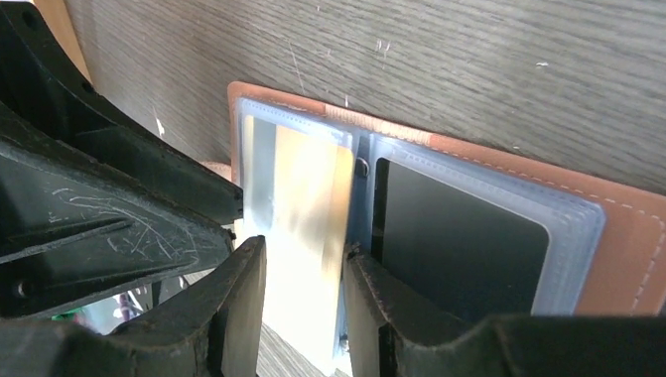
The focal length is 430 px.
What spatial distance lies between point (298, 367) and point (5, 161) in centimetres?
14.9

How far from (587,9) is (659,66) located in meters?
0.017

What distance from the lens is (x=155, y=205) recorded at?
0.138 metres

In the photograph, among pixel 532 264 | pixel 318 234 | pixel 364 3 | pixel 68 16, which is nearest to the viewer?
pixel 532 264

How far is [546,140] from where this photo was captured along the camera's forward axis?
9.8 centimetres

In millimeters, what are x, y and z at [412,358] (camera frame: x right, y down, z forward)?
(10, 23, 57)

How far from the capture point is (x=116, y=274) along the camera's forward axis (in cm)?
14.6

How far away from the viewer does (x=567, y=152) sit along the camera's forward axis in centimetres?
9.5

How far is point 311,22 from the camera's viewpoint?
144mm

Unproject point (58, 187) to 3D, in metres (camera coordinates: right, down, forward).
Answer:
(-0.088, 0.000, 0.132)

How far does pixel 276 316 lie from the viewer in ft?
0.608

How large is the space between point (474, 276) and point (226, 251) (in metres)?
0.081

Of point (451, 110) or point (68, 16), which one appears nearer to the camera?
point (451, 110)

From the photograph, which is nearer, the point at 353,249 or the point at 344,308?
the point at 353,249

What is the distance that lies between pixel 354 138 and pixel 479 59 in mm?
43

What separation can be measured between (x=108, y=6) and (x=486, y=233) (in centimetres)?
29.0

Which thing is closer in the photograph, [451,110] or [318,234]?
[451,110]

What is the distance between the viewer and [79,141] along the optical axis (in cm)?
16.4

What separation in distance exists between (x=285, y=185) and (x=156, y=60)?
139 millimetres

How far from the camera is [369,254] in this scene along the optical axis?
128 millimetres

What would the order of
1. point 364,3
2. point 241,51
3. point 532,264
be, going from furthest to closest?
point 241,51, point 364,3, point 532,264

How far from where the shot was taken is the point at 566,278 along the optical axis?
0.097m

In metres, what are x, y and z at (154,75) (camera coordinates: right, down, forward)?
(-0.107, -0.067, 0.251)
